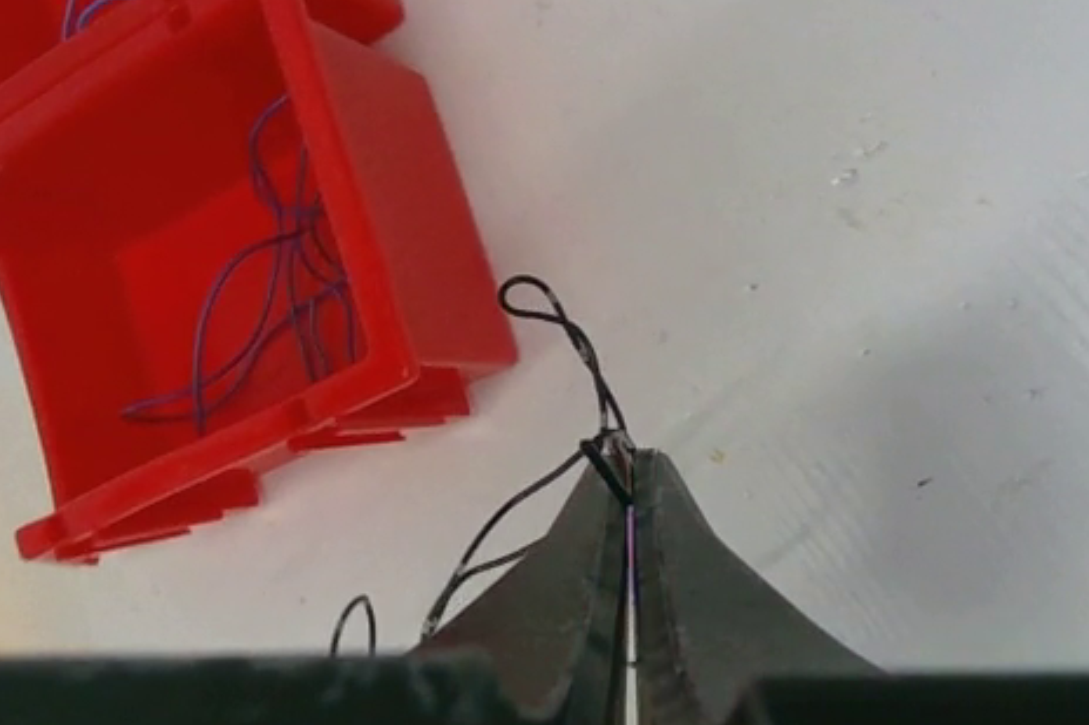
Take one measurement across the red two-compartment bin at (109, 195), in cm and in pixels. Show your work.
Actual span ≈ 12.2 cm
Edge pixels: (111, 51), (281, 458)
Apparent span = sqrt((281 - 111)^2 + (458 - 51)^2) = 441 px
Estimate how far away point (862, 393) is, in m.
0.281
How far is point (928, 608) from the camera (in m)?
0.272
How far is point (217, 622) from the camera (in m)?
0.360
